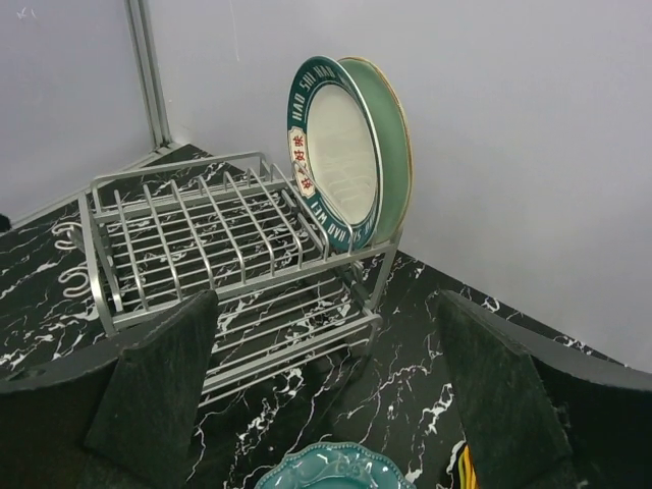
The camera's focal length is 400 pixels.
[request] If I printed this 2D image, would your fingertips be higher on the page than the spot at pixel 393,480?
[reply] Yes.
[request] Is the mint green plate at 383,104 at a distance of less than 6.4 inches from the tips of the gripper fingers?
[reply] No
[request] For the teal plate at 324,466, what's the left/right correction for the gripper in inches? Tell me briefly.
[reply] About 0.2 inches left.
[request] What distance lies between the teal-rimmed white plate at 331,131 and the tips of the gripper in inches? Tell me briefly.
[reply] The teal-rimmed white plate at 331,131 is 12.3 inches away.
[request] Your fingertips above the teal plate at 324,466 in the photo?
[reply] Yes.
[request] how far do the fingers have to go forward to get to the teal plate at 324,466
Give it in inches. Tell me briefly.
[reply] The teal plate at 324,466: 0.8 inches.
